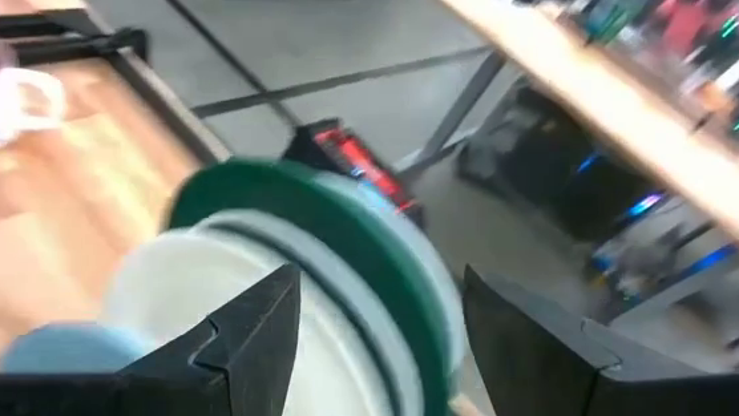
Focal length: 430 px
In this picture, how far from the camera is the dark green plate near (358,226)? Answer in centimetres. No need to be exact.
23 centimetres.

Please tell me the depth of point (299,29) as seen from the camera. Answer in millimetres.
2620 millimetres.

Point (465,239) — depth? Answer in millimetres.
1991 millimetres.

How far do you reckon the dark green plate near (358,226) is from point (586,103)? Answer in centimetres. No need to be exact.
150 centimetres.

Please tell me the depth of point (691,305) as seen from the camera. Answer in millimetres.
2440 millimetres.

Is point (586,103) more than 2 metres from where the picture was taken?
No.

